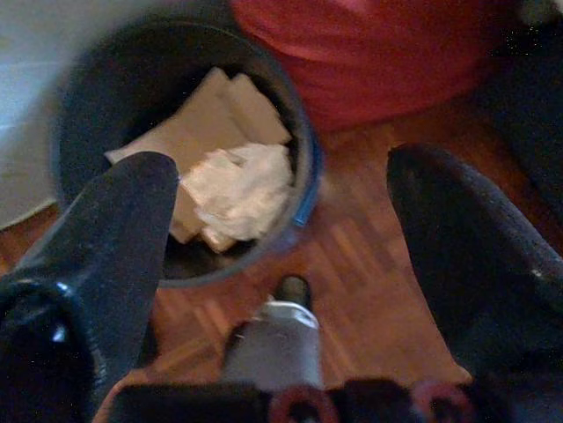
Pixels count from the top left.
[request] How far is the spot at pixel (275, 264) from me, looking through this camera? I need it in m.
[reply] Roughly 0.639 m.
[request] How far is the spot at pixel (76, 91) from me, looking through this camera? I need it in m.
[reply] Roughly 0.395 m.
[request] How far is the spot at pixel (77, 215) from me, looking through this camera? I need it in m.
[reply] Roughly 0.064 m.
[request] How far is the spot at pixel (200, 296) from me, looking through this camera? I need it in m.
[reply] Roughly 0.655 m.
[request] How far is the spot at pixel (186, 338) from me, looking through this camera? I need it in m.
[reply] Roughly 0.665 m.
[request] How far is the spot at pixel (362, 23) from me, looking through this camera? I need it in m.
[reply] Roughly 0.342 m.
